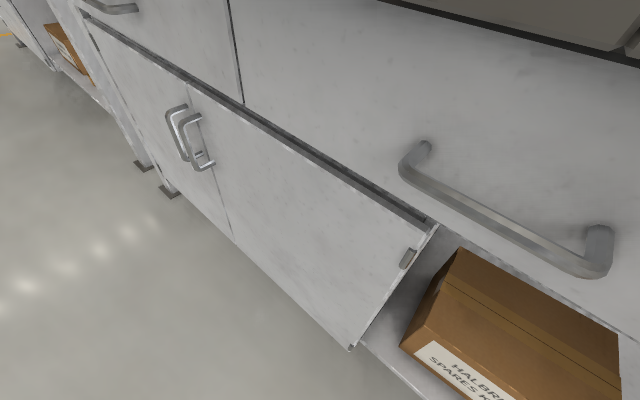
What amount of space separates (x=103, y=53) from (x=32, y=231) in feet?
2.405

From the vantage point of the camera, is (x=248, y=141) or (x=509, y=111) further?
(x=248, y=141)

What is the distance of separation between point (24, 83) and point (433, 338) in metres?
2.518

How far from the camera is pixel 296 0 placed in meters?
0.216

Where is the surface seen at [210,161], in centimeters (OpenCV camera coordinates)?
(-23.1, -8.1, 54.8)

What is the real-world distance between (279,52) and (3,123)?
1923 millimetres

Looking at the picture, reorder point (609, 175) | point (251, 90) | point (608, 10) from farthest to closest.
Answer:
point (251, 90) > point (609, 175) > point (608, 10)

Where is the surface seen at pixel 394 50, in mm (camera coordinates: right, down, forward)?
(53, -106, 185)

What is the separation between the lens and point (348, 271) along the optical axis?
42.0cm

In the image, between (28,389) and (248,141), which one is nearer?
(248,141)

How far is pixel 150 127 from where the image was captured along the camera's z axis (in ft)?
2.467

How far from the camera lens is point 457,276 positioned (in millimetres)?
543

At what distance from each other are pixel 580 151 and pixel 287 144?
0.931 ft

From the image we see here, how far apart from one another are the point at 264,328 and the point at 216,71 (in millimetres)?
697

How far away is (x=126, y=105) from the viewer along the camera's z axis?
2.617ft

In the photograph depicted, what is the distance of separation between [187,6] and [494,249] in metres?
0.428

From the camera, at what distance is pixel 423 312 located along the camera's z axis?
0.542 metres

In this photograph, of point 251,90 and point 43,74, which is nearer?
point 251,90

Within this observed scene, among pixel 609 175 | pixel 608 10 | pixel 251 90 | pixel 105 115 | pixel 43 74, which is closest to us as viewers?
pixel 608 10

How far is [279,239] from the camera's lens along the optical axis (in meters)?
0.548

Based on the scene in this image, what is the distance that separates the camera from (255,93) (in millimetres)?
323

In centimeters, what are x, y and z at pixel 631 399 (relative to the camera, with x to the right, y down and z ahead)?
(66.4, 42.5, 55.5)

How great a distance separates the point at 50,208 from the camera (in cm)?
100.5
